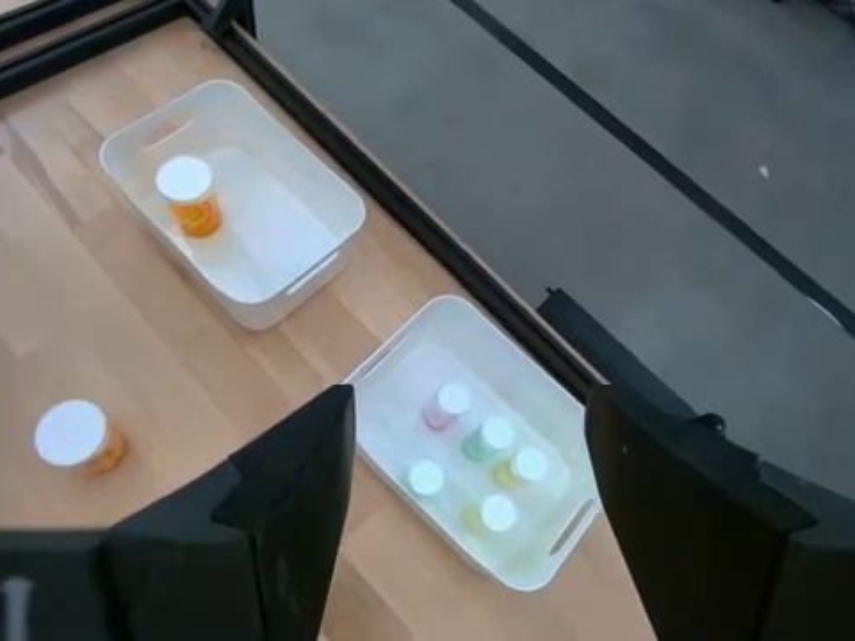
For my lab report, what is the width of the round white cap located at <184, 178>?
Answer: 4.5 cm
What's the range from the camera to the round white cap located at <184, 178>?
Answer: 47.5 cm
